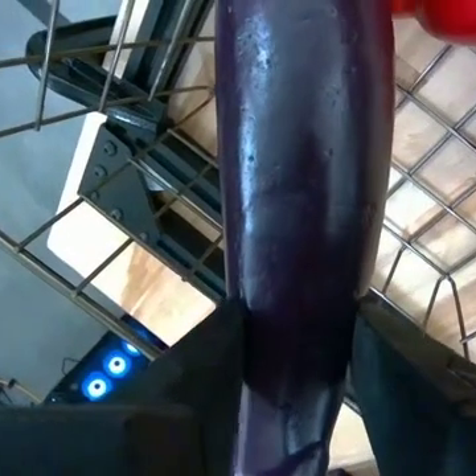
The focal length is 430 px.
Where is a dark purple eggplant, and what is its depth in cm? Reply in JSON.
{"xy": [304, 90], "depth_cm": 7.9}
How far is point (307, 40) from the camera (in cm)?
7.7
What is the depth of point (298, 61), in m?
0.078
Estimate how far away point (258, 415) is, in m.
0.100
